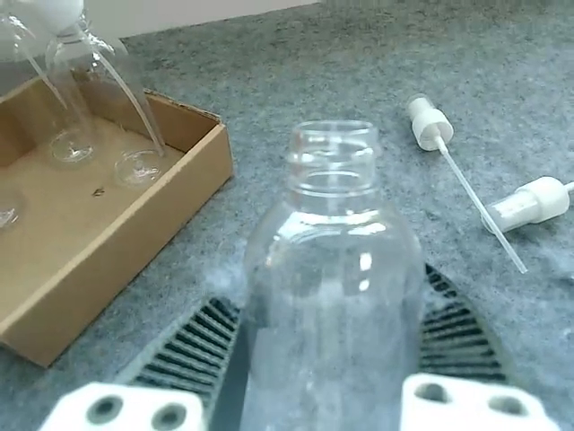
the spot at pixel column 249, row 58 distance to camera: 359 mm
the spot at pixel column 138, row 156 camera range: 283 mm
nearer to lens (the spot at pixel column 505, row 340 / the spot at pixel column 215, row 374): The spot at pixel column 215, row 374
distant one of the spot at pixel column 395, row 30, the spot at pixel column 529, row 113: The spot at pixel column 395, row 30
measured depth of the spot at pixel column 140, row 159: 281 mm
